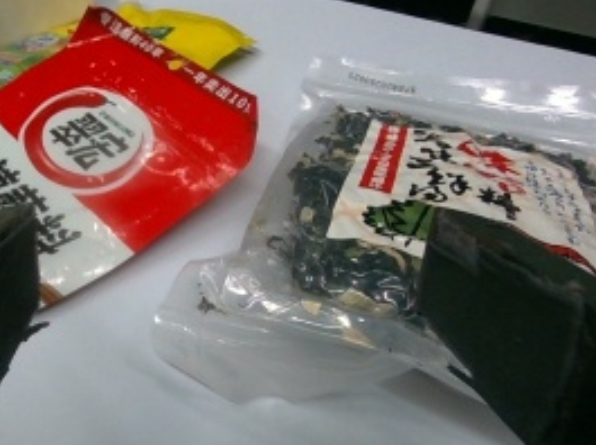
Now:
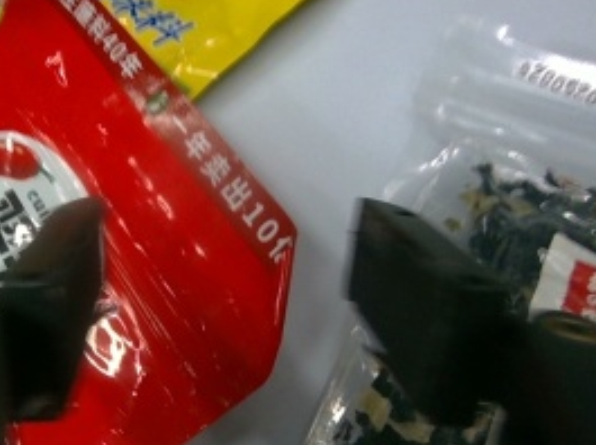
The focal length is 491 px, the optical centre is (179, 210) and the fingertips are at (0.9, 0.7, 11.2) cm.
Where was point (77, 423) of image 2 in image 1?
[141, 198]
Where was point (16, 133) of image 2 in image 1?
[89, 87]
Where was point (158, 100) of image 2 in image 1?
[174, 63]
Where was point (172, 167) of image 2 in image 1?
[186, 89]
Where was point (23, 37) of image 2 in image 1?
[87, 46]
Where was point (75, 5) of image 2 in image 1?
[120, 31]
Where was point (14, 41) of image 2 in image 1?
[82, 48]
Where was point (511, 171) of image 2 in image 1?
[351, 109]
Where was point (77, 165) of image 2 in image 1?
[129, 96]
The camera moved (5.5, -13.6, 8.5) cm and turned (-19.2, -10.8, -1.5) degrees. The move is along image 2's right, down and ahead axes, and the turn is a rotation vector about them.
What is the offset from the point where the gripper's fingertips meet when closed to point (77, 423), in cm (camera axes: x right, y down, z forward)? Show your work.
Match in image 1: (141, 198)
Lens distortion: small
Without the rotation = (141, 198) rotated by (19.2, 10.8, 1.5) degrees = (238, 25)
Shift in y = 25 - 423 = -398 px
Pixels from centre = 25 - 210 = -185 px
Depth = (focal length · move down - pixels from centre · move ahead) / shift = (491 · (-13.6) - (-185) · 8.5) / (-398) = (-6677.6 - (-1572.5)) / (-398) = -5105.1 / (-398) = 12.8 cm
Right of the camera = (x - centre x) · depth / focal length = (77 - 179) · 12.8 / 491 = -2.7 cm
Down from the camera = (y - centre y) · depth / focal length = (423 - 210) · 12.8 / 491 = 5.6 cm
Offset = (right, down, depth) - fingertips = (-2.7, 5.6, 12.8) - (0.9, 0.7, 11.2) = (-3.6, 4.9, 1.6) cm
Is that point where the fingertips would close? no
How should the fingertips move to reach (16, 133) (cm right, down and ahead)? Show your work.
Match in image 1: (89, 87)
Lens distortion: small
Without the rotation = (89, 87) rotated by (19.2, 10.8, 1.5) degrees = (183, -110)
Shift in y = -110 - 133 = -243 px
Pixels from centre = -110 - 210 = -320 px
Depth = (focal length · move down - pixels from centre · move ahead) / shift = (491 · (-13.6) - (-320) · 8.5) / (-243) = (-6677.6 - (-2720)) / (-243) = -3957.6 / (-243) = 16.3 cm
Right of the camera = (x - centre x) · depth / focal length = (16 - 179) · 16.3 / 491 = -5.4 cm
Down from the camera = (y - centre y) · depth / focal length = (133 - 210) · 16.3 / 491 = -2.6 cm
Offset = (right, down, depth) - fingertips = (-5.4, -2.6, 16.3) - (0.9, 0.7, 11.2) = (-6.3, -3.3, 5.1) cm
Is that point where the fingertips would close? no
